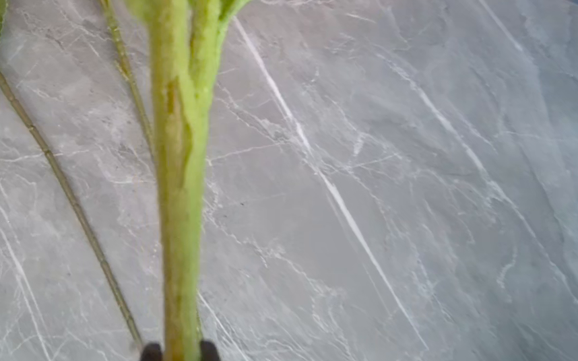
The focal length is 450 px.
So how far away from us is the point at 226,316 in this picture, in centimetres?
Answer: The camera is 30 centimetres from the point at 226,316.
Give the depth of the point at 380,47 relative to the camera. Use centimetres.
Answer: The point at 380,47 sits about 39 centimetres away.
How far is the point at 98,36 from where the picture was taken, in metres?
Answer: The depth is 0.28 metres.
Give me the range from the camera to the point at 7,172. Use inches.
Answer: Roughly 10 inches.
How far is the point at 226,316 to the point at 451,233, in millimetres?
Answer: That's roughly 189 millimetres.
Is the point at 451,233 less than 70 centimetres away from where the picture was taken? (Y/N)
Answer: Y
